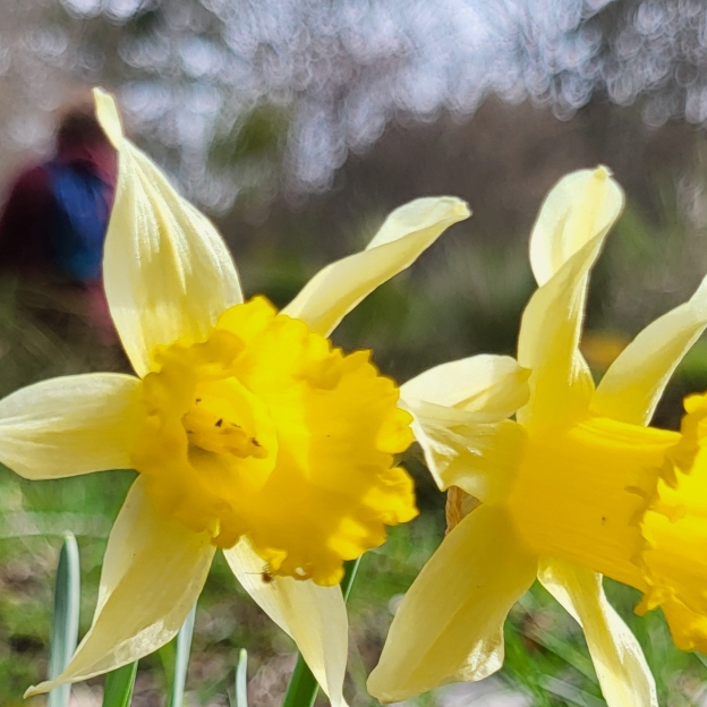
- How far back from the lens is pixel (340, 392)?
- Roughly 137.2 centimeters
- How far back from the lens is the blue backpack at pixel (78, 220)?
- Roughly 424.0 centimeters
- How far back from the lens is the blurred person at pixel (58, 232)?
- Roughly 422.1 centimeters
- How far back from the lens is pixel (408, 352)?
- Roughly 487.4 centimeters
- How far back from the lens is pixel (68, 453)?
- Roughly 132.0 centimeters
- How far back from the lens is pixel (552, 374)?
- Roughly 142.6 centimeters
